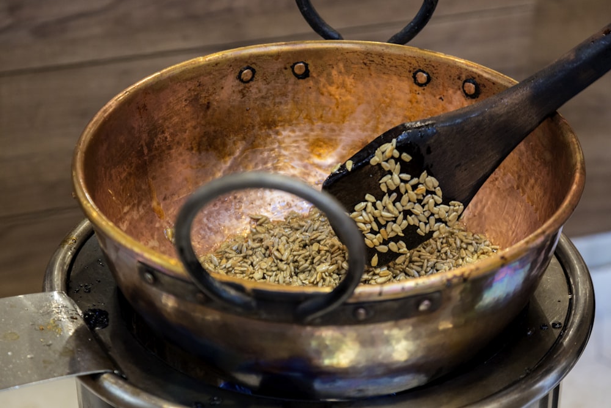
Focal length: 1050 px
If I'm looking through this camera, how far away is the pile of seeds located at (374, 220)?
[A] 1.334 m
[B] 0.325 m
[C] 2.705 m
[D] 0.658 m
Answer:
[D] 0.658 m
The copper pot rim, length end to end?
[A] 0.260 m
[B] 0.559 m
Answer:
[A] 0.260 m
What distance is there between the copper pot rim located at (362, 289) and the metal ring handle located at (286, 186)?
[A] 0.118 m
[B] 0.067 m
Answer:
[B] 0.067 m
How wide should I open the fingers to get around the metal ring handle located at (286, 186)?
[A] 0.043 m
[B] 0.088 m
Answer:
[B] 0.088 m
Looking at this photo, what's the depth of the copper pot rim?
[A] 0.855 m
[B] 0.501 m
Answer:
[B] 0.501 m
